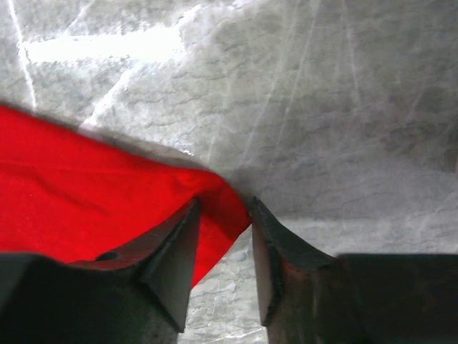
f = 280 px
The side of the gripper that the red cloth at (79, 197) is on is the left.
